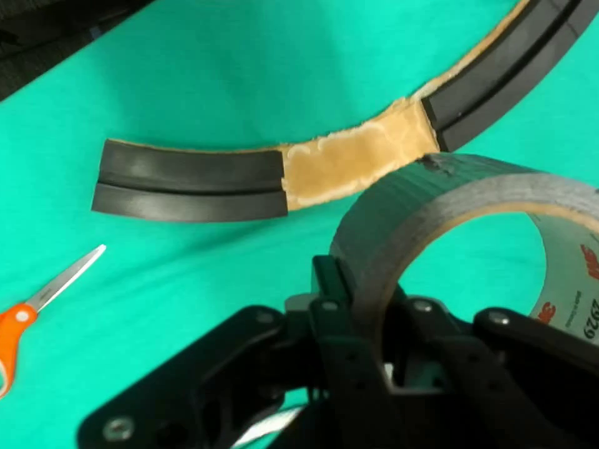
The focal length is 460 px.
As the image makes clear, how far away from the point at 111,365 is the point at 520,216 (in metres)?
0.493

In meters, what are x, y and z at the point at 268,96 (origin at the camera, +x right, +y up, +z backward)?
(-0.031, 0.126, -0.448)

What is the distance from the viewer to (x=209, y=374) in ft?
0.315

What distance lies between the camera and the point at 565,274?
0.175 metres

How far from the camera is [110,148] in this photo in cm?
39.6

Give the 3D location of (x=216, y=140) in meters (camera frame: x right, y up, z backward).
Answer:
(-0.081, 0.082, -0.442)

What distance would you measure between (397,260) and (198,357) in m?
0.060

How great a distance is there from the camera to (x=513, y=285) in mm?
595

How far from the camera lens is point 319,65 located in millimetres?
457

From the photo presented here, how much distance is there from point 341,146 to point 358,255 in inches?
13.95

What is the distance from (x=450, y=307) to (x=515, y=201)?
0.483m

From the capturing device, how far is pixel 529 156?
0.573 m

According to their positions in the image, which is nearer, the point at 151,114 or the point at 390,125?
the point at 151,114

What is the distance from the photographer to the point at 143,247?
1.450 ft

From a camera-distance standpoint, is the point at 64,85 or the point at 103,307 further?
the point at 103,307

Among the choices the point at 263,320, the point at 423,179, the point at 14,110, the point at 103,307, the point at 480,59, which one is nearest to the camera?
the point at 263,320

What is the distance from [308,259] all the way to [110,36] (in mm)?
290

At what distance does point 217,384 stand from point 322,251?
408 millimetres

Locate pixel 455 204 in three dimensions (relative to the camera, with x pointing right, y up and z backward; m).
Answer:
(0.041, 0.005, -0.125)

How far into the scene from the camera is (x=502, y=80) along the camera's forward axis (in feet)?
1.675

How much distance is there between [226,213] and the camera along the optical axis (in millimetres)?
435

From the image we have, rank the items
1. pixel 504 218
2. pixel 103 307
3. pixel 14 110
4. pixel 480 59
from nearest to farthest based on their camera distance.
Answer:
pixel 14 110, pixel 103 307, pixel 480 59, pixel 504 218

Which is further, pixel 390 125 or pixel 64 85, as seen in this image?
pixel 390 125
